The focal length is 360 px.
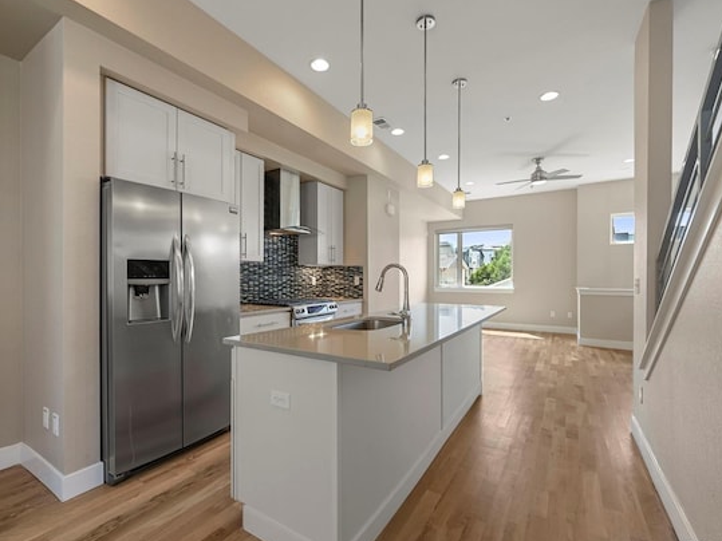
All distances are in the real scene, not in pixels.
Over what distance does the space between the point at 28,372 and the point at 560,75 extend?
4692mm

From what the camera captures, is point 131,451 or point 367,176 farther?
point 367,176

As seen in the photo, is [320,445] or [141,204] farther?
[141,204]

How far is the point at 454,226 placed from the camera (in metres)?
9.01

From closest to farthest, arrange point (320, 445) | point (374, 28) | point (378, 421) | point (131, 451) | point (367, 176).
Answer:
point (320, 445) → point (378, 421) → point (131, 451) → point (374, 28) → point (367, 176)

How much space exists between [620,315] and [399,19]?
6.01m

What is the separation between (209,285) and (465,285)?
7.27 meters

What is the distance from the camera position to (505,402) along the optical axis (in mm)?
3563

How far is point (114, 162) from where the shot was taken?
214 centimetres

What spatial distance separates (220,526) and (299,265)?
3448 mm

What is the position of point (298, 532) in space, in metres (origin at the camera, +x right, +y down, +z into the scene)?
(-0.28, 1.14, 1.54)

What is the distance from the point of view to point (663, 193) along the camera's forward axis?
2.48 metres

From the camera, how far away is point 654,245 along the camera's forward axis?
97.1 inches

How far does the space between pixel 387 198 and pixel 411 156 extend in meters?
0.72

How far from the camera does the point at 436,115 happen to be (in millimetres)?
4022

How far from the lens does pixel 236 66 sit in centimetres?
267

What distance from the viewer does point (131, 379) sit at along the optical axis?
2091 mm

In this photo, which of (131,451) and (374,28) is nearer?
(131,451)

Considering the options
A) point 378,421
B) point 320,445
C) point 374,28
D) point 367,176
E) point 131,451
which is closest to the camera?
point 320,445

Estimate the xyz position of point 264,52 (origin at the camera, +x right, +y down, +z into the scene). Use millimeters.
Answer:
(-782, -1742, 2851)

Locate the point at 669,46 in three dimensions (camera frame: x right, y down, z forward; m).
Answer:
(2.01, -1.47, 2.48)

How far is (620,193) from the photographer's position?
688cm

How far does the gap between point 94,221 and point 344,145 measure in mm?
2670
